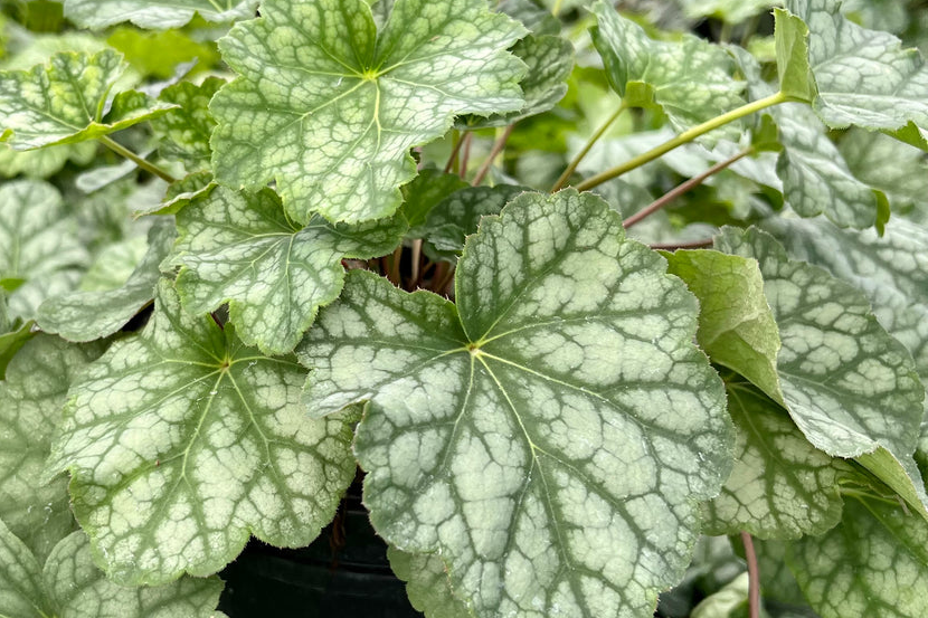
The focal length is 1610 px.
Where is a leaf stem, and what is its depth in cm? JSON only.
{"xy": [682, 140], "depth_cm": 66.6}
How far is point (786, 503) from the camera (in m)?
0.639
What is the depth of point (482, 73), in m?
0.603
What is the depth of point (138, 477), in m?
0.607
